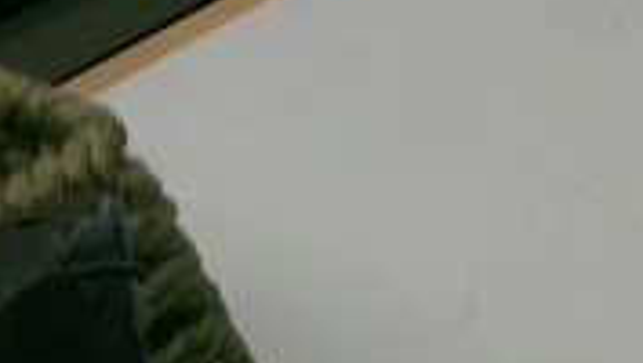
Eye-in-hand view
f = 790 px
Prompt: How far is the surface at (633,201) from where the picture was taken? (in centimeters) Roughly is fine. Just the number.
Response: 25

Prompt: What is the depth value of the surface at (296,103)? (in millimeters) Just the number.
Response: 385

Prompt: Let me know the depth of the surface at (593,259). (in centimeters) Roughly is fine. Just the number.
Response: 23

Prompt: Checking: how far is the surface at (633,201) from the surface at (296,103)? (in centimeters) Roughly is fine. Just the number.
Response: 18

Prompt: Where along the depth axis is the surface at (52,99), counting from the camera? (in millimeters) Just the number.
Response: 118

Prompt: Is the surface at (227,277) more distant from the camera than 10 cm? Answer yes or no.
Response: Yes.

